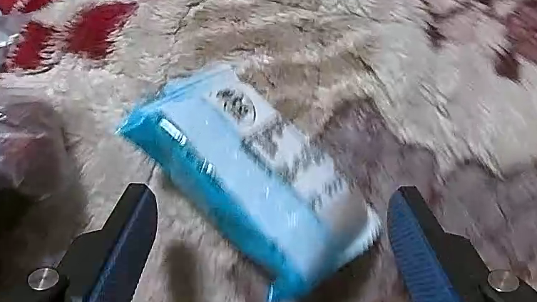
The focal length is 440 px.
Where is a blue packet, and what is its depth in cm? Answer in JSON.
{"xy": [254, 173], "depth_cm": 11.6}
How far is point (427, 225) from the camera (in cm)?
9.5
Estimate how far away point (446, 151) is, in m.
0.141
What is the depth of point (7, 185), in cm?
11.2
